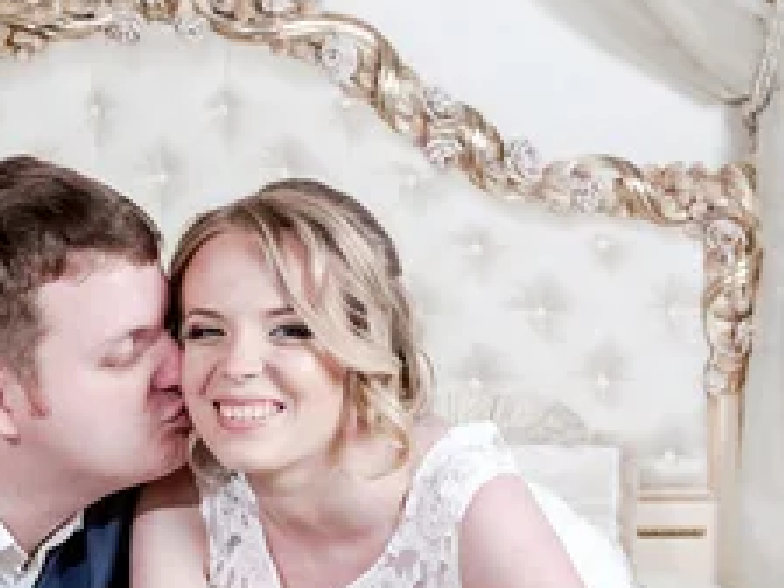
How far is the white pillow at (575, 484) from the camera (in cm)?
384.6
